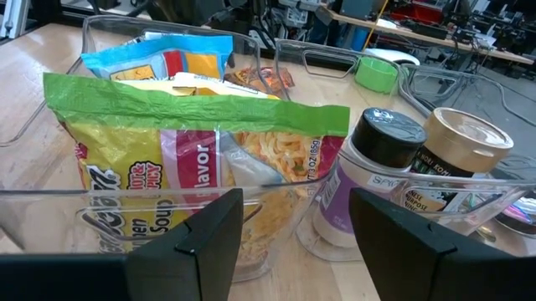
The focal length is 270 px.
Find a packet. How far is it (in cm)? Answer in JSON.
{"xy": [152, 58], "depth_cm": 23.2}
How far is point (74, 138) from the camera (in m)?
0.096
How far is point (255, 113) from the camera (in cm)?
12.0
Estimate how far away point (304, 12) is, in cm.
204.1
